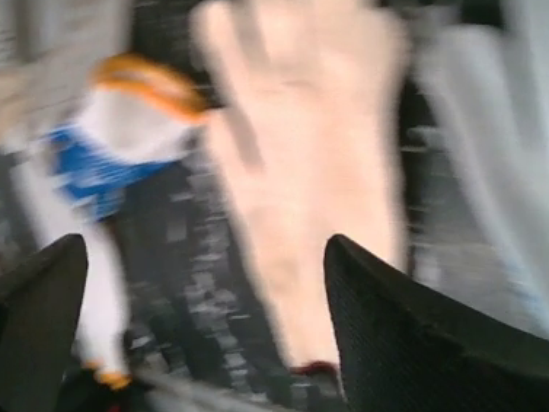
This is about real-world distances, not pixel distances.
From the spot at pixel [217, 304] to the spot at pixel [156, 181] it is 3.7 inches.
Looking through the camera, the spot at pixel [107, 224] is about 17.9 inches away.
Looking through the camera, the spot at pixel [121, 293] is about 19.0 inches away.
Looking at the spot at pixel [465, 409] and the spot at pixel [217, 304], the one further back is the spot at pixel [217, 304].
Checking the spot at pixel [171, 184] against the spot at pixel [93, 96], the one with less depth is the spot at pixel [93, 96].
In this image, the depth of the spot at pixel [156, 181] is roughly 15.3 inches.
